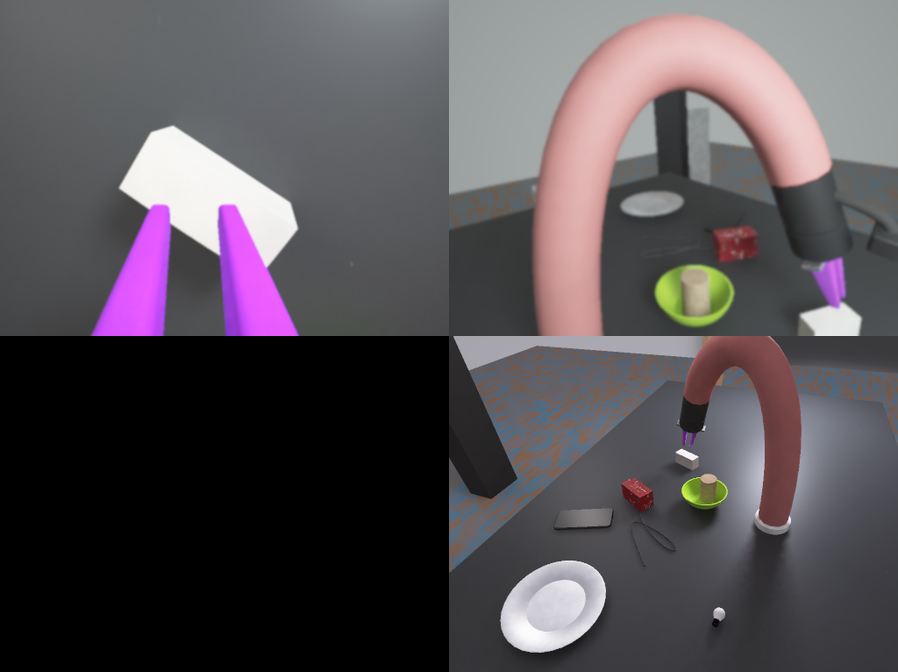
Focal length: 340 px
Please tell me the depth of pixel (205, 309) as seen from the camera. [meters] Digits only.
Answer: 0.202
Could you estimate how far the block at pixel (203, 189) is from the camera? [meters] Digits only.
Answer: 0.147
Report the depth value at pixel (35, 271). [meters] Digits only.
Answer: 0.212
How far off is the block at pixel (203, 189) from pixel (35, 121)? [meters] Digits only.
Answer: 0.124
